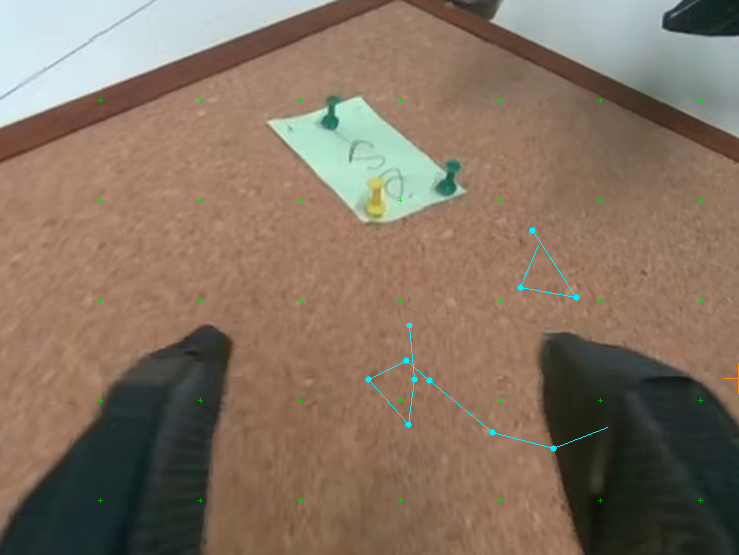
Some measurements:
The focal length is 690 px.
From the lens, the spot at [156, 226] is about 24.7 cm away.
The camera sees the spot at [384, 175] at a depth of 28.8 cm.
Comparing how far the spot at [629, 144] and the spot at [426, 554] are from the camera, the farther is the spot at [629, 144].
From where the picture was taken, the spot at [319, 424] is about 19.9 cm away.
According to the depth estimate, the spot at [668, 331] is 24.8 cm from the camera.
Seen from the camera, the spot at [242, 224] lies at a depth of 25.5 cm.
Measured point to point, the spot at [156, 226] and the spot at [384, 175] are 9.6 cm apart.
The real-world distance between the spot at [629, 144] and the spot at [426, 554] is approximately 23.9 cm.
